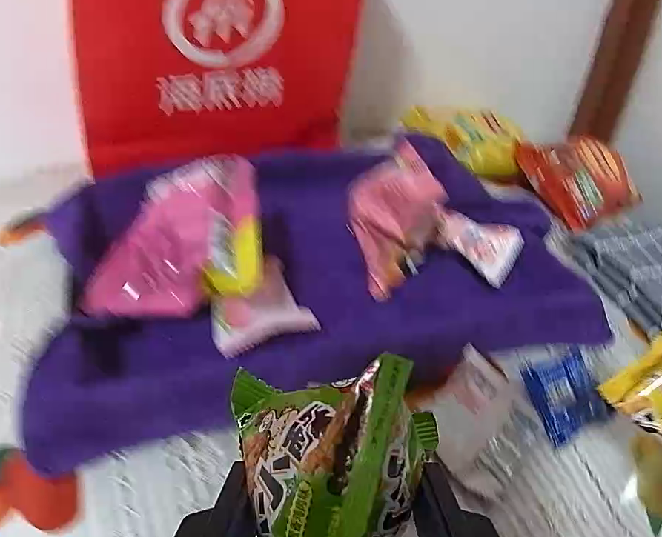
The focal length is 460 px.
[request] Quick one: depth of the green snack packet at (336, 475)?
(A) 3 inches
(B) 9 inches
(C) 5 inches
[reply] (A)
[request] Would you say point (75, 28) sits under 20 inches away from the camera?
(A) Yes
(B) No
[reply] (A)
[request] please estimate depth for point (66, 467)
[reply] 7 inches
